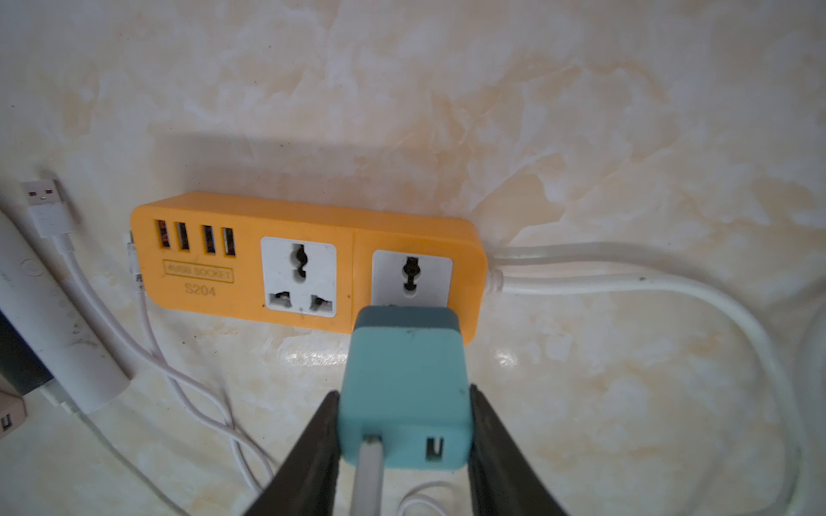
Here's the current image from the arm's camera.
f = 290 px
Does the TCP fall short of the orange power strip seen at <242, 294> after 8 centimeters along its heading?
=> no
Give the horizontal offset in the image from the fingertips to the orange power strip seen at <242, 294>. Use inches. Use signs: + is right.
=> -2.9
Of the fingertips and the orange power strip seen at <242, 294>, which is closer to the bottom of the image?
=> the fingertips
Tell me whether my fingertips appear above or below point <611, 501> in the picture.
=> above
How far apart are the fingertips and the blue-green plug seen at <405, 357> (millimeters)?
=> 17
